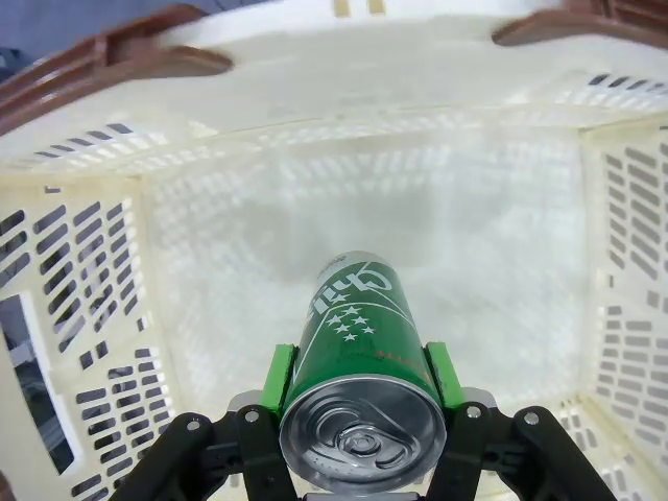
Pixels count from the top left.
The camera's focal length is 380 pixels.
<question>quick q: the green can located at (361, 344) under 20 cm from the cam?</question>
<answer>Yes.</answer>
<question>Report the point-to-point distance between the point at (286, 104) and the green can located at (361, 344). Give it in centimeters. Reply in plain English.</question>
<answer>Roughly 9.2 cm in a straight line.</answer>
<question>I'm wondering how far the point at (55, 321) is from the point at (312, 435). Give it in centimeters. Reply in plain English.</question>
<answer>approx 16.9 cm</answer>
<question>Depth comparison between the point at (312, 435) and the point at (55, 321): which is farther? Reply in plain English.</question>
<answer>It's the point at (55, 321).</answer>
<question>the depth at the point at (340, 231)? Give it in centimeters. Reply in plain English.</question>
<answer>It's roughly 26.8 cm from the lens.</answer>
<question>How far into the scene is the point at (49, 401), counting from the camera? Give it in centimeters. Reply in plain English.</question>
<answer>16.0 cm or so.</answer>
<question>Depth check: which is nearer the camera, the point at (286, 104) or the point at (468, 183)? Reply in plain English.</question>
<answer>Closer: the point at (286, 104)</answer>
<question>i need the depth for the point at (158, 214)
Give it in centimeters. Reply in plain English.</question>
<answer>Estimated at 27.6 cm.</answer>
